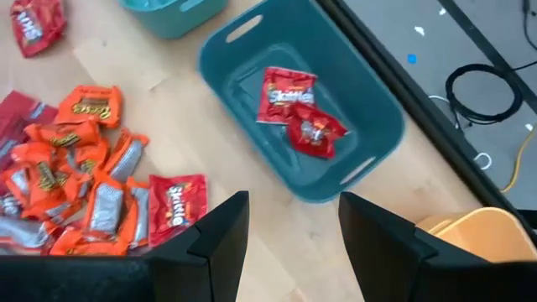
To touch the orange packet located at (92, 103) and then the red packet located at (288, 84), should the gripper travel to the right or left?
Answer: right
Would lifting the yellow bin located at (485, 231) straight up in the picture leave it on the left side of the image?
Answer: no
